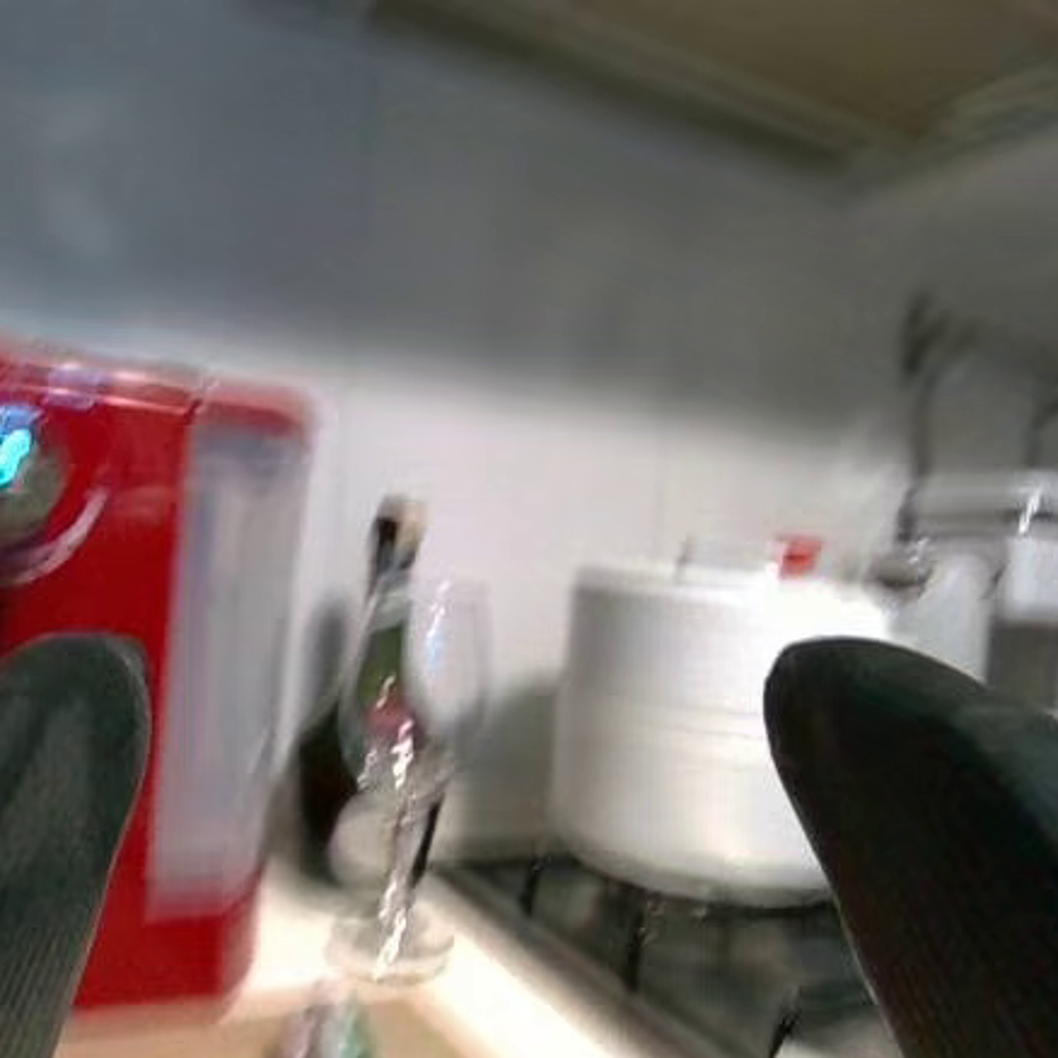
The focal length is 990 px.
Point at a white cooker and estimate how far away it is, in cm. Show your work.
Pixel: (670, 798)
Edges: (690, 894), (737, 569)
Apparent span = sqrt((737 - 690)^2 + (894 - 569)^2) = 328 px
True span ≈ 17.4 cm
Depth = focal length * true span / apparent span = 990 * 17.4 / 328 = 52.5 cm
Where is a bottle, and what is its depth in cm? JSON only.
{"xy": [341, 834], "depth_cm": 53.8}
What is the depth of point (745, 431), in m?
0.817
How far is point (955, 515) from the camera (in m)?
0.837
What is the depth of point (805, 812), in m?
0.095
